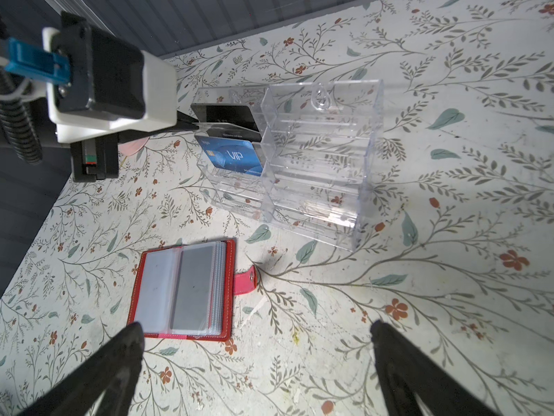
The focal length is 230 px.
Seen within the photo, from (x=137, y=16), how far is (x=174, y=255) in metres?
0.556

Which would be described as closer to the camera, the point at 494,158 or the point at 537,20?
the point at 494,158

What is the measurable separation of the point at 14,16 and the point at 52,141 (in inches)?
23.90

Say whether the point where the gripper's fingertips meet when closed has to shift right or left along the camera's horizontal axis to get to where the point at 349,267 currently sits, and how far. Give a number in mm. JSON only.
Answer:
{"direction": "right", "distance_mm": 75}

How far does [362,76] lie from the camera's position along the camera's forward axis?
1.007 feet

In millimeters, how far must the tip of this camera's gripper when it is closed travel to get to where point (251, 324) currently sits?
162

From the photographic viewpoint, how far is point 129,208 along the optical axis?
1.282ft

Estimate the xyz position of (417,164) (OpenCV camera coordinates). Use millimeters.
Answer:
(139, -40, 242)

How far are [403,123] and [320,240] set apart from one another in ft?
0.491

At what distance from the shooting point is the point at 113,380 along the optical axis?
0.230 ft

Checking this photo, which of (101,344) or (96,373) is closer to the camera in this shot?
(96,373)

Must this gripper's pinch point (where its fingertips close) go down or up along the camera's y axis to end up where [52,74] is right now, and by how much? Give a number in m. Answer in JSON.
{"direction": "up", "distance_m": 0.097}

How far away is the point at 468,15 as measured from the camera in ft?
0.923

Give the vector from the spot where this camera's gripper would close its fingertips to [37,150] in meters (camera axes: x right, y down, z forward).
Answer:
(-0.130, -0.080, 0.026)

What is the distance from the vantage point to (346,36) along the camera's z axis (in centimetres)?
34.4

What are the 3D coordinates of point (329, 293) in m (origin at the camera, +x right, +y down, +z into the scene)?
(0.049, 0.076, 0.228)

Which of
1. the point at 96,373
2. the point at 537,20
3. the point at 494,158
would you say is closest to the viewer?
the point at 96,373

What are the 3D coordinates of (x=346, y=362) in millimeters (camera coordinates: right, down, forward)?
(58, 122, 204)

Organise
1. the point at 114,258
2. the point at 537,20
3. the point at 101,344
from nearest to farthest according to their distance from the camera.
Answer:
the point at 537,20 < the point at 101,344 < the point at 114,258

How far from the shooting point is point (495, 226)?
202mm

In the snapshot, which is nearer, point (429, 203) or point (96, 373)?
point (96, 373)

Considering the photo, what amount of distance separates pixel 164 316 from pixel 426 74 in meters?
0.400

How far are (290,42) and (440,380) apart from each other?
1.443 feet

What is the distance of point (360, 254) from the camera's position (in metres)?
0.231

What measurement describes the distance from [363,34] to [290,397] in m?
0.416

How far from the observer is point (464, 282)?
0.196 metres

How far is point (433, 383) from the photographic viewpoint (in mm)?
72
